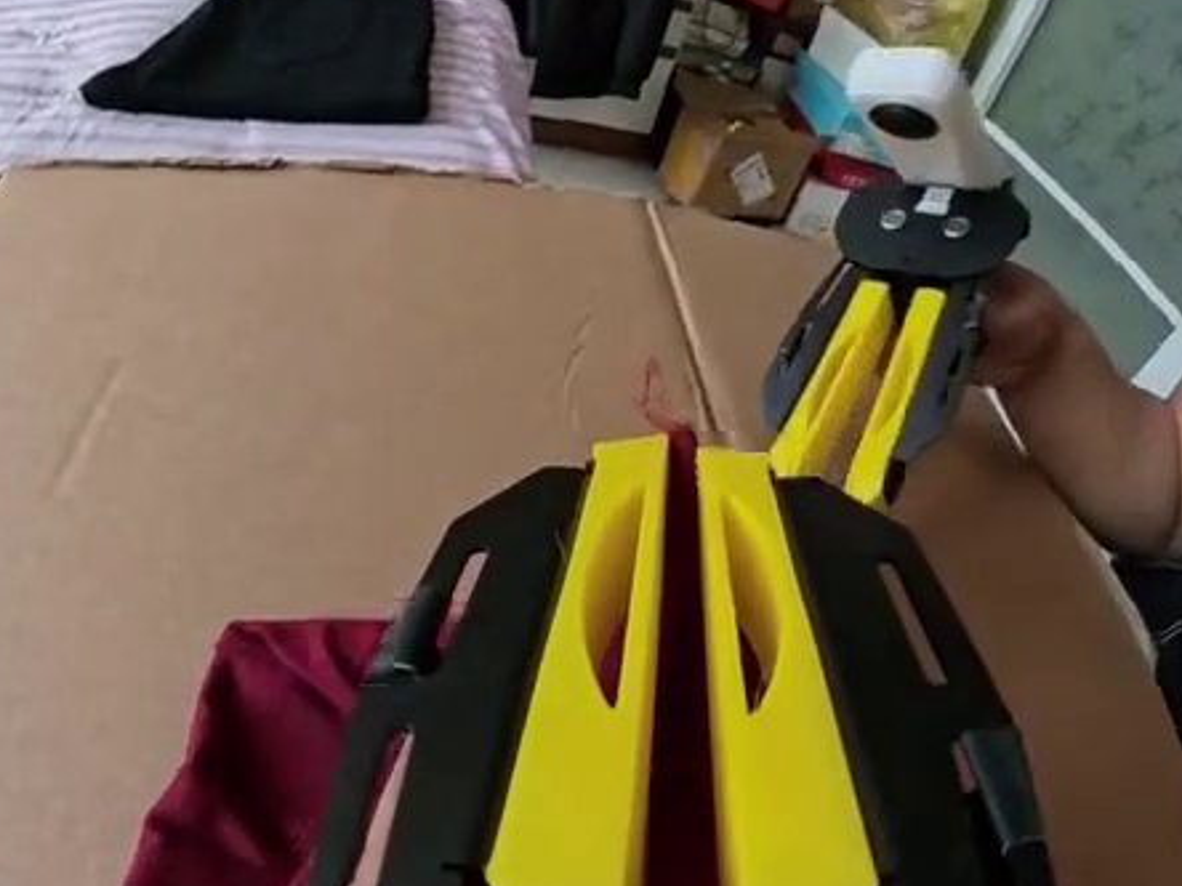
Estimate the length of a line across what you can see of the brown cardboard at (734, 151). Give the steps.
Actual span ≈ 47.7 cm
Edges: (672, 135), (806, 170)
Apparent span = √((806 − 672)² + (170 − 135)²) = 138 px
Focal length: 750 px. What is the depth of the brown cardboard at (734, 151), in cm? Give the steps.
Depth = focal length × actual span ÷ apparent span = 750 × 47.7 ÷ 138 = 259.2 cm
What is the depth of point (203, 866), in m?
0.257
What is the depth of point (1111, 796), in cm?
43.5
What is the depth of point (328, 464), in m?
0.429
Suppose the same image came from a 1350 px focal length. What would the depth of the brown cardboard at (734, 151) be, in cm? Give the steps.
Depth = focal length × actual span ÷ apparent span = 1350 × 47.7 ÷ 138 = 466.6 cm
